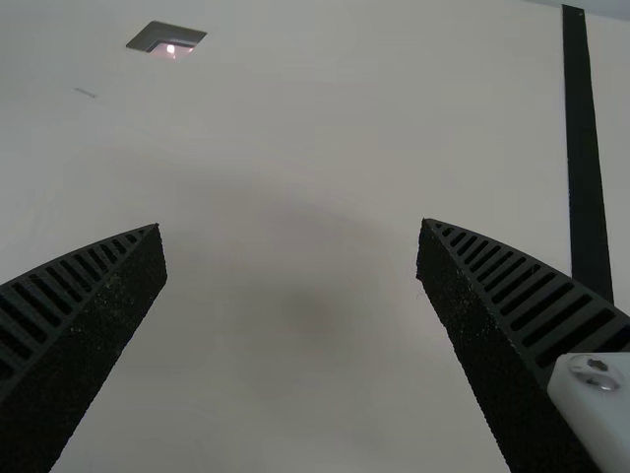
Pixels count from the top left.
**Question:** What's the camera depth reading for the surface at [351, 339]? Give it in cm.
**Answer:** 22.3

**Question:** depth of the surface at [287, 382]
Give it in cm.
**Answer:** 20.9

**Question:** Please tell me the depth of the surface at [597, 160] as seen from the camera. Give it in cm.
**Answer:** 31.0

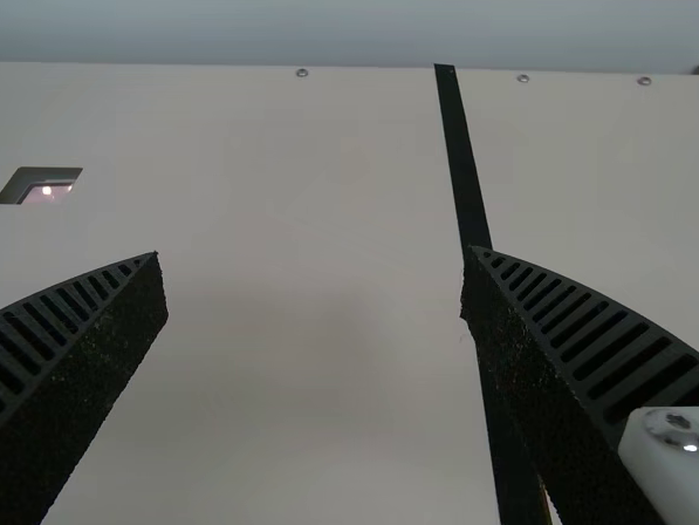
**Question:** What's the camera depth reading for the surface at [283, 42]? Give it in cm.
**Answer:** 58.1

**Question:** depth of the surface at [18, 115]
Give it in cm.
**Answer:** 48.1

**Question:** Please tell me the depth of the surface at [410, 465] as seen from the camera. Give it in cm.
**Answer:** 26.5

